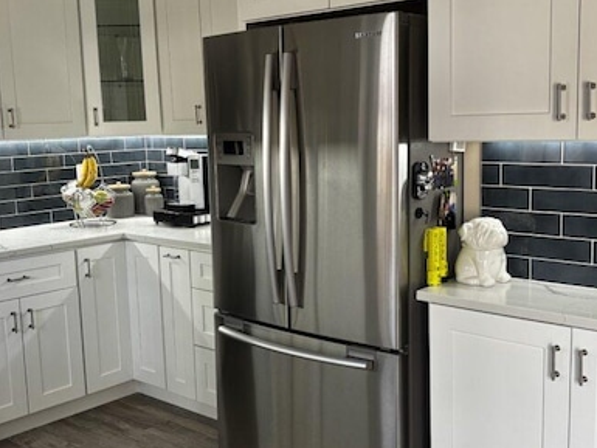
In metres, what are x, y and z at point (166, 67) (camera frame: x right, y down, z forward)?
(-0.72, -0.85, 3.97)

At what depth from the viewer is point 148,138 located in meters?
4.51

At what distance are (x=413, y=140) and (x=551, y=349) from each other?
0.77 meters

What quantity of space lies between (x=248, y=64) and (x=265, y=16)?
1.29ft

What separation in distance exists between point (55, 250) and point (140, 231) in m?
0.43

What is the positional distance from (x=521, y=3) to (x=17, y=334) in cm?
264

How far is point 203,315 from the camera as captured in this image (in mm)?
3478

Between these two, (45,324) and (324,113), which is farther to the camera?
(45,324)

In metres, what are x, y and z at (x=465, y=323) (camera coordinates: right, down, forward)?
(0.53, 0.31, 2.28)

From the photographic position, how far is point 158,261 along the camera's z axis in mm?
3647

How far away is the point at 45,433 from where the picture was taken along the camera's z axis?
3565 mm

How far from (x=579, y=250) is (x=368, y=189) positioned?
75cm

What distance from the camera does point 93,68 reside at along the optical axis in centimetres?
403

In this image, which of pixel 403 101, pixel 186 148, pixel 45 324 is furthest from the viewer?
pixel 186 148

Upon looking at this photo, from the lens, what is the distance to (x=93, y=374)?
3.74 meters

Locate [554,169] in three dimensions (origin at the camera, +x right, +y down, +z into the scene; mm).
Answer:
(872, -185, 2448)

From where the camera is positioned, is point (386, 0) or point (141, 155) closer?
point (386, 0)

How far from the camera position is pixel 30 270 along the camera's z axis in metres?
3.47

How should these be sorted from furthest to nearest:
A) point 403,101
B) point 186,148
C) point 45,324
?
point 186,148, point 45,324, point 403,101

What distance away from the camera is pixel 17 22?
3.73 m

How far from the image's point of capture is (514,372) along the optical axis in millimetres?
2199

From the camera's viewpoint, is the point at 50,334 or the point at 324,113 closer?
the point at 324,113

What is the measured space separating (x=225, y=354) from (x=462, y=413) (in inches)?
39.6
